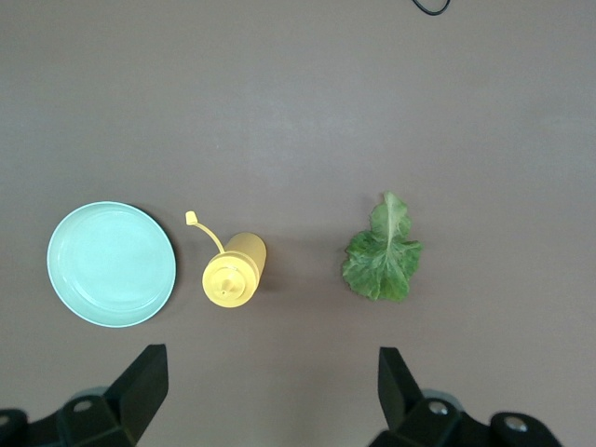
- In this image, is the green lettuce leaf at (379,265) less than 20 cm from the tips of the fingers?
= No
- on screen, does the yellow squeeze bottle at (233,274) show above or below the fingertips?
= Above
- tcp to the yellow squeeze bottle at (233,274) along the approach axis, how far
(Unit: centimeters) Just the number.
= 23.2
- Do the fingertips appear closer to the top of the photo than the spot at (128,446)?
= Yes
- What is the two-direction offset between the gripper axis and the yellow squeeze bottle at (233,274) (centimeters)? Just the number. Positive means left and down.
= [6.1, 2.1]
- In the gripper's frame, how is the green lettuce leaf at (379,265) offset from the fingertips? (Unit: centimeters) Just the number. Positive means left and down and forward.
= [-13.6, 4.8, 38.7]
